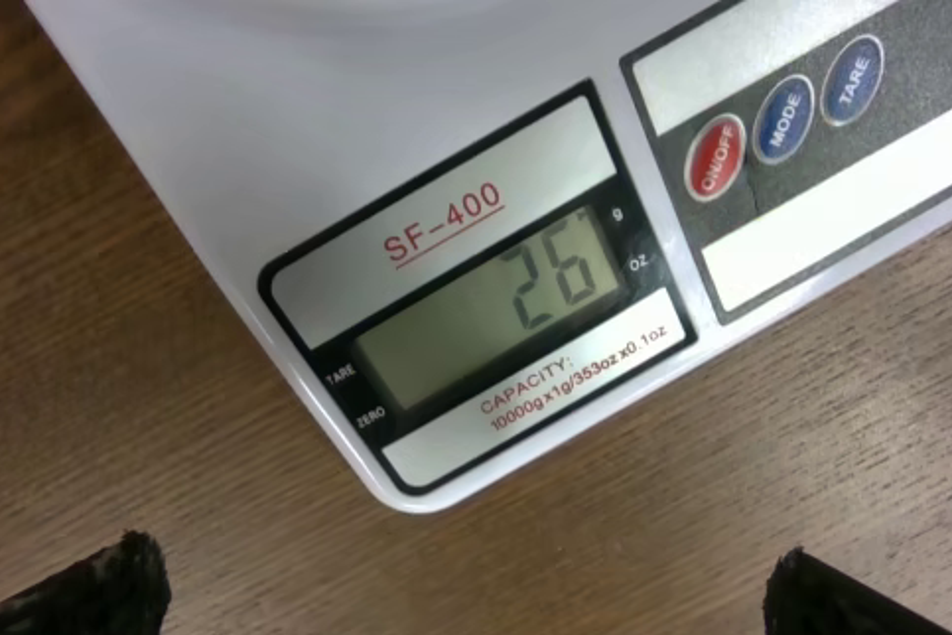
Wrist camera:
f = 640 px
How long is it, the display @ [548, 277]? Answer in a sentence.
I make the display @ [548, 277] about 49 mm.
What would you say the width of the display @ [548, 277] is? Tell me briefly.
17 mm
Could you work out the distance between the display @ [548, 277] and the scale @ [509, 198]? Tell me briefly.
~17 mm
